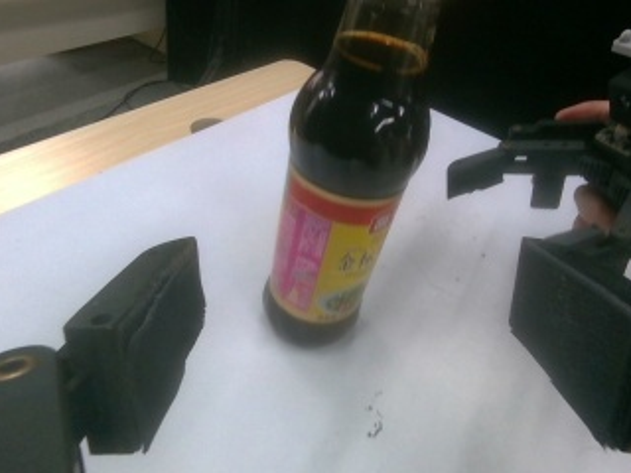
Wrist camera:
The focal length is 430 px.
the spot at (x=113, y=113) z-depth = 1649 millimetres
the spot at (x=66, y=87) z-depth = 1703 millimetres
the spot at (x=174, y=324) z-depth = 81 millimetres
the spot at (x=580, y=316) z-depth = 76 millimetres
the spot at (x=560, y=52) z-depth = 746 millimetres
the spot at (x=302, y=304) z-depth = 249 millimetres
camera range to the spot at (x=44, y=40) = 1365 millimetres
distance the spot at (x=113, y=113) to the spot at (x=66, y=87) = 253 millimetres
